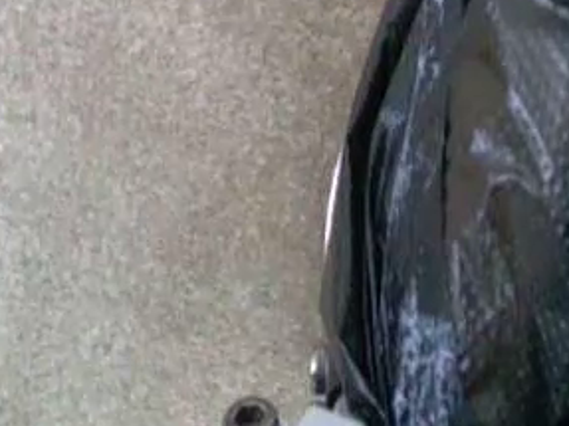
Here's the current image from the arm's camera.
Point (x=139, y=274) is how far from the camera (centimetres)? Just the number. 33.0
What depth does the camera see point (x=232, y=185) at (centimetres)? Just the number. 33.4
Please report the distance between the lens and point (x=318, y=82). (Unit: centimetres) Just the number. 33.8
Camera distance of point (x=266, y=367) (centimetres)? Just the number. 33.9
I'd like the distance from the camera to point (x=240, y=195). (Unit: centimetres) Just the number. 33.5
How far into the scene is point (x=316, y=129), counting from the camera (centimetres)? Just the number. 33.9
